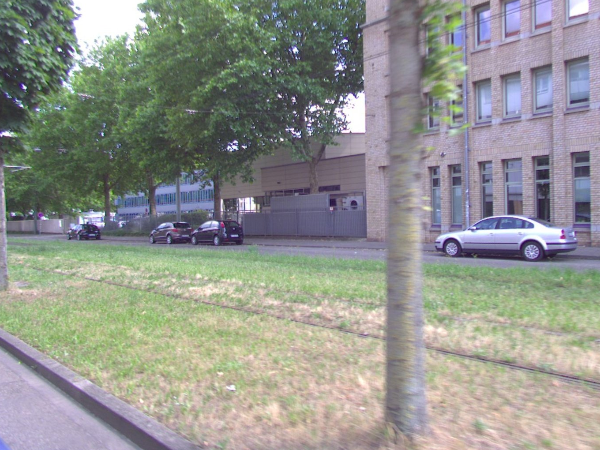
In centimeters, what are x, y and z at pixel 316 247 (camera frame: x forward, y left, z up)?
(2267, -87, -113)

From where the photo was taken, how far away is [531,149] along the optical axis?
17.3 m

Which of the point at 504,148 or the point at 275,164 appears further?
the point at 275,164

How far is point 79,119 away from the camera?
4016 centimetres

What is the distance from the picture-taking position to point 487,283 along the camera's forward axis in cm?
873

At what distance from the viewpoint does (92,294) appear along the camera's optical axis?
29.5 feet

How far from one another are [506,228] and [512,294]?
736 cm

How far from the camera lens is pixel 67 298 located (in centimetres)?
890

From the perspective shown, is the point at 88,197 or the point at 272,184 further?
the point at 88,197

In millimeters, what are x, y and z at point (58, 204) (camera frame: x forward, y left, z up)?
(61213, 31980, 2760)

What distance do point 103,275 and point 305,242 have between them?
14403 mm

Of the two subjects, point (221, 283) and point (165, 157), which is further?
point (165, 157)

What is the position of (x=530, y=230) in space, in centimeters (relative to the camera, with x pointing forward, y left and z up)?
(1324, -719, -16)

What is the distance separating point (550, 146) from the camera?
1672 cm

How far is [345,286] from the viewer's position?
8781 millimetres

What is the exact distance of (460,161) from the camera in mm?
19532

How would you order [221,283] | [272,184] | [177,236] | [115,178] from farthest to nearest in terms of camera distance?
[115,178]
[272,184]
[177,236]
[221,283]

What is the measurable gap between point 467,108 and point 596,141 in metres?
17.1

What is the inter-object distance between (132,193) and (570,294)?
5396 cm

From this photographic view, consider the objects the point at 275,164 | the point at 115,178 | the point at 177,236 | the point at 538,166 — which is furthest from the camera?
the point at 115,178

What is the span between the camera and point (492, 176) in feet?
68.3

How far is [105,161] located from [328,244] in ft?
94.3

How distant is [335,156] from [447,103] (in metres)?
34.0
